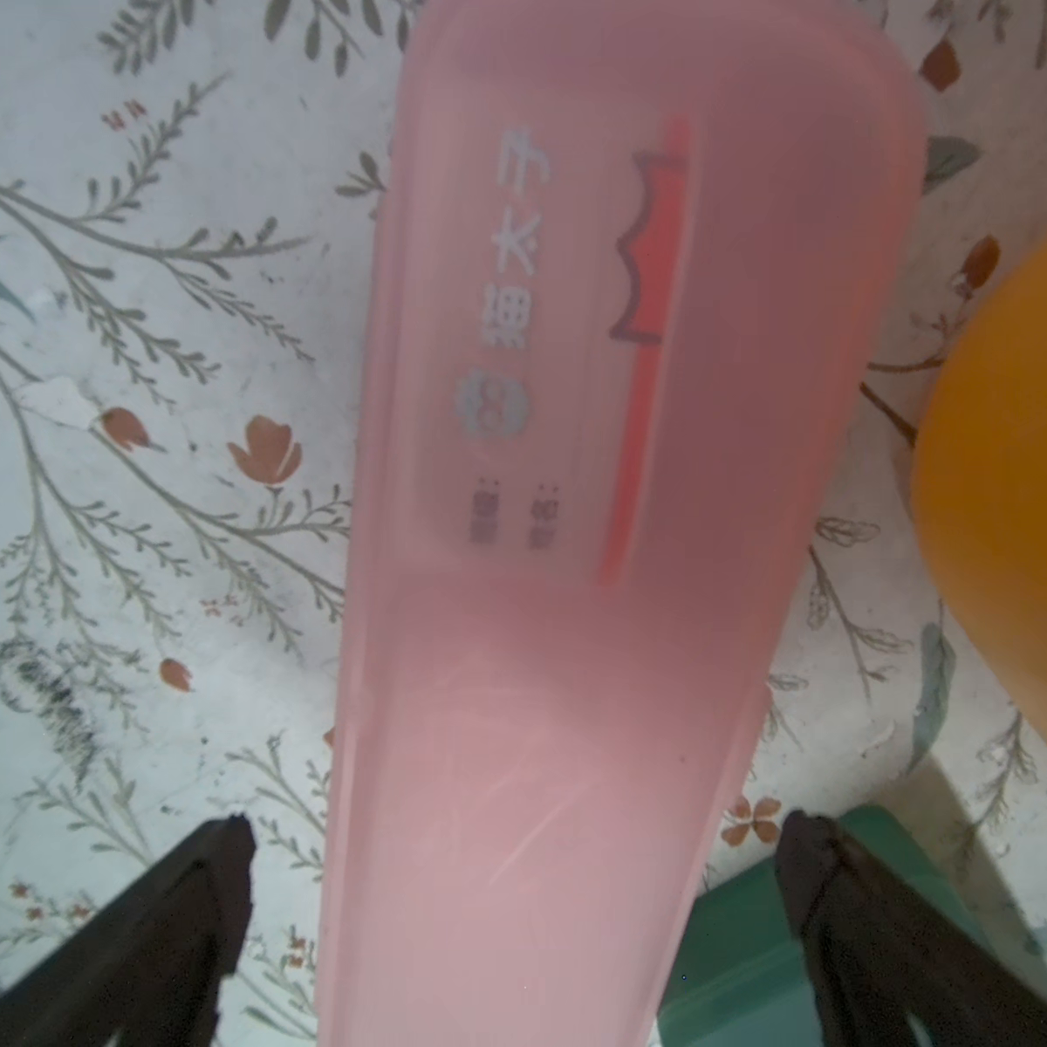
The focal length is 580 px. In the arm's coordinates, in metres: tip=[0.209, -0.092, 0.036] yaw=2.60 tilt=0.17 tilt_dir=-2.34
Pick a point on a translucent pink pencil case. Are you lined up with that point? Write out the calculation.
Translucent pink pencil case: at (657, 165)
Where the gripper would land: (530, 777)
Offset right in the picture ≈ 0.018 m
Offset up in the picture ≈ 0.096 m
Picture right, in the arm's axes = (cos(yaw), sin(yaw)) = (cos(2.60), sin(2.60)) = (-0.857, 0.516)
Picture up, in the arm's axes = (-sin(yaw), cos(yaw)) = (-0.516, -0.857)
Move = offset right × picture right + offset up × picture up = 0.018 × (-0.857, 0.516) + 0.096 × (-0.516, -0.857) = (-0.065, -0.073) m
New position = tip + move = (0.209, -0.092) + (-0.065, -0.073) = (0.144, -0.165) m
Length of the move = √((-0.065)² + (-0.073)²) = 0.098 m
Lined up (within 0.02 m)? 0.098 ≥ 0.02, so no
